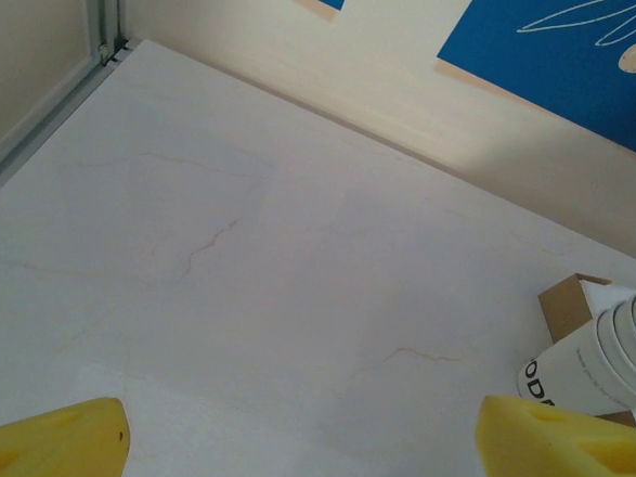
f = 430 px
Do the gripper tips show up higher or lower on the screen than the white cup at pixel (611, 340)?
Lower

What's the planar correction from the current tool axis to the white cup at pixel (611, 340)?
Right: 0.255 m and down: 0.137 m

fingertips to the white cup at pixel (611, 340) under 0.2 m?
No

